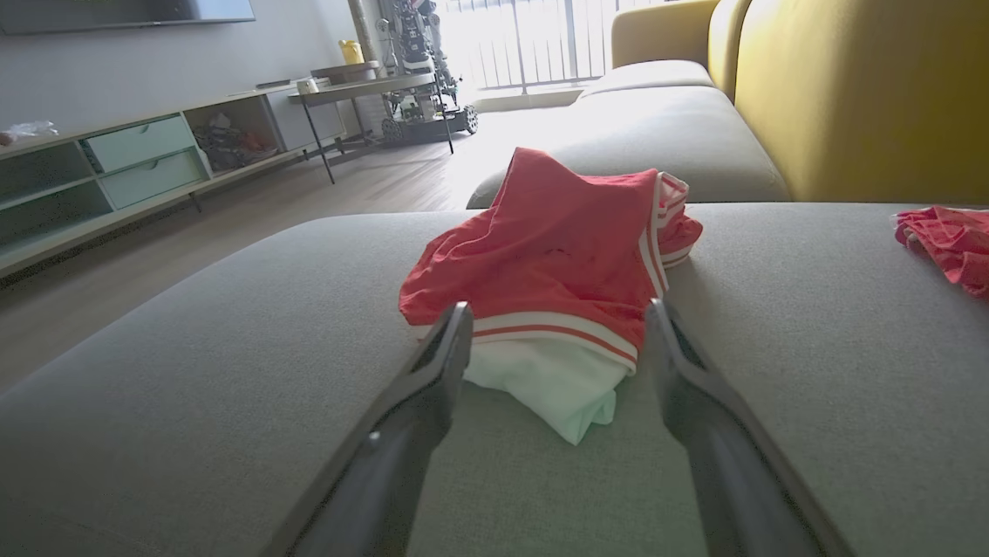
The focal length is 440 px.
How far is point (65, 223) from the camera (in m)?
1.691
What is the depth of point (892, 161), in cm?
55.6
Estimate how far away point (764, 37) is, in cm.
101.9
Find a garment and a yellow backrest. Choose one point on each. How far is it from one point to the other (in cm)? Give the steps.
Garment: pixel (553, 263), depth ≈ 28.3 cm
Yellow backrest: pixel (921, 95), depth ≈ 51.4 cm
Offset across the image ≈ 48.5 cm
Depth offset = 51.4 - 28.3 = 23.1 cm
Distance = √(offset across the image² + depth offset²) = √(48.5² + 23.1²) = 53.7 cm
